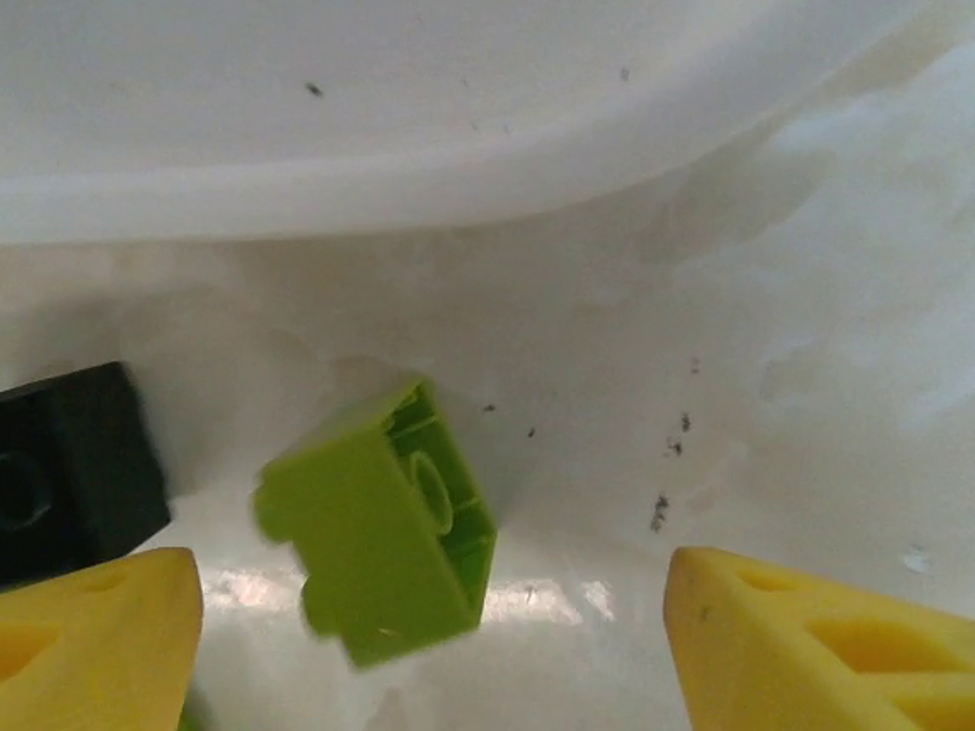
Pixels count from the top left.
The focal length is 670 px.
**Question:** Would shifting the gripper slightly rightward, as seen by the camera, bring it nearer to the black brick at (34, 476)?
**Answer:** No.

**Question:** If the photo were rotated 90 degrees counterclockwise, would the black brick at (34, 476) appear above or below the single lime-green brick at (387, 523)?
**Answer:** Below.

